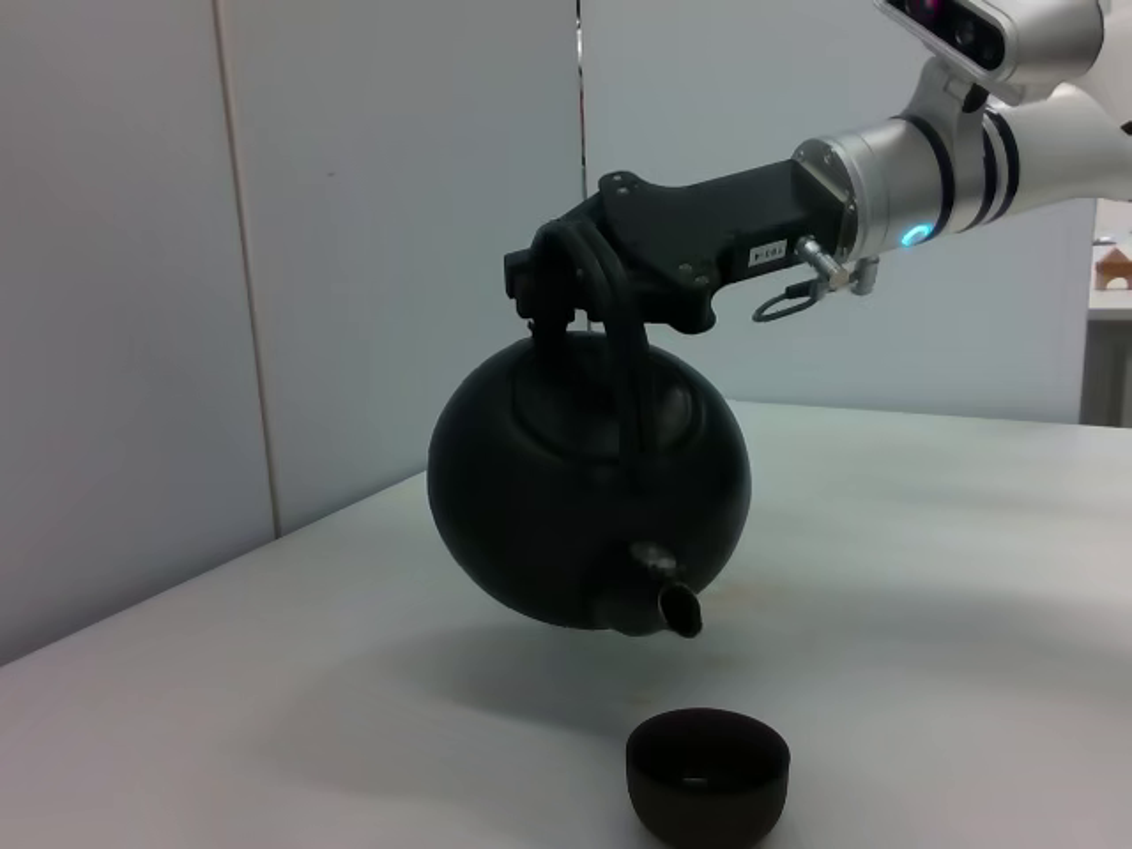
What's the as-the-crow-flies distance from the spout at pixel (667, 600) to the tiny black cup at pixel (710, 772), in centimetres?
5.9 centimetres.
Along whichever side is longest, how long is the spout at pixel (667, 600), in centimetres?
3.7 centimetres.
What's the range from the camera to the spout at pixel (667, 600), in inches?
14.4 inches.
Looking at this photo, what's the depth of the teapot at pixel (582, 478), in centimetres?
38.1 centimetres.
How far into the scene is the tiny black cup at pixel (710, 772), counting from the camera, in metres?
0.366 metres.
